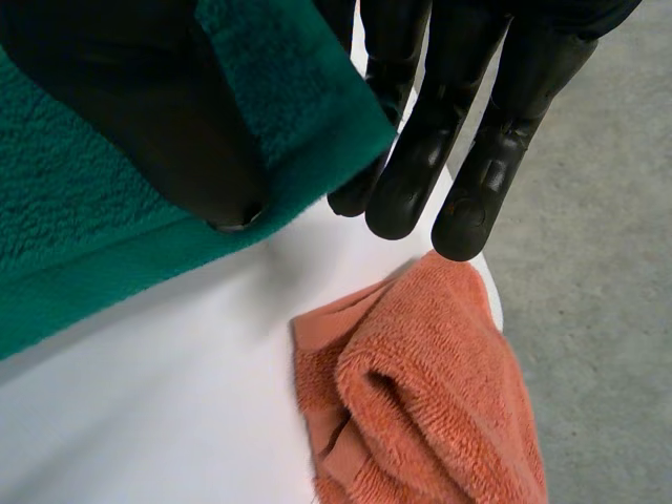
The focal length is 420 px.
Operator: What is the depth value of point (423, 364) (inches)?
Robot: approx. 6.3 in
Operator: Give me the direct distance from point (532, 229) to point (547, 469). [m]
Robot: approx. 0.385 m
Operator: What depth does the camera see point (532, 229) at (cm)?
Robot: approx. 52.1 cm
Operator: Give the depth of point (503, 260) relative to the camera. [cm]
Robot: approx. 55.1 cm
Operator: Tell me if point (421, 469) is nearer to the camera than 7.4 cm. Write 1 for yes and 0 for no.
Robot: 0
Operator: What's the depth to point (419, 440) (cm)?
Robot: approx. 16.3 cm
